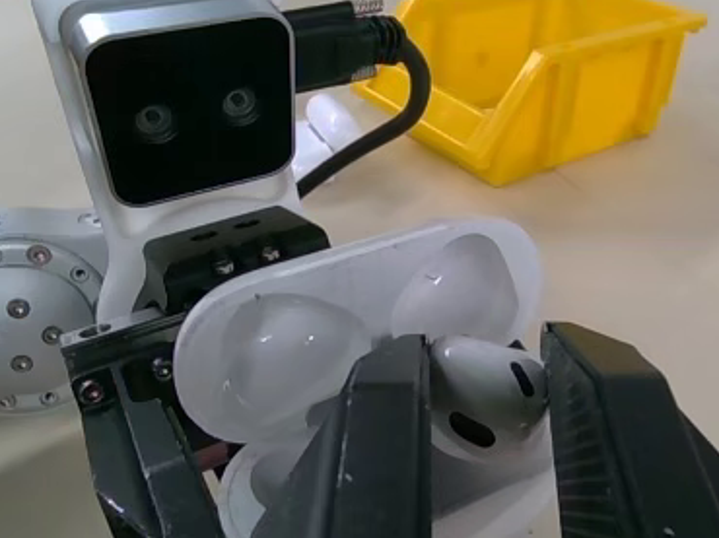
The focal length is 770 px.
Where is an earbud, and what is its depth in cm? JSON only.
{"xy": [490, 399], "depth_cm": 9.7}
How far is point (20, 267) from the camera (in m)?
0.209
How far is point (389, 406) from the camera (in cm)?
7.5
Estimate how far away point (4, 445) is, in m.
0.250
